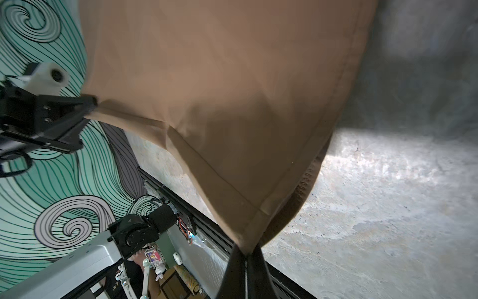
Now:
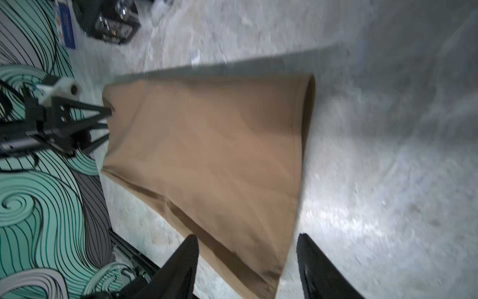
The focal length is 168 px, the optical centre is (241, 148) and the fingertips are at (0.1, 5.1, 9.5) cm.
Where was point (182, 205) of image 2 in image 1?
[178, 125]
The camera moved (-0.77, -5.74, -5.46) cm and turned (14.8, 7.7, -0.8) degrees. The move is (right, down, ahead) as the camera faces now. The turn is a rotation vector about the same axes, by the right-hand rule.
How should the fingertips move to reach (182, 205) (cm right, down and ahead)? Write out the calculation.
Same point in image 1: (178, 125)
Lens distortion: small, but non-square pixels can throw off triangulation
Depth by eye ≈ 26.9 cm
Right of the camera ≈ -9.5 cm
Down from the camera ≈ 8.6 cm
From the fingertips = (right, down, depth) - fingertips = (-9.5, 8.6, 26.9) - (0.1, 5.1, 9.5) = (-9.6, 3.5, 17.4) cm
Would closing now pinch that exact spot? no
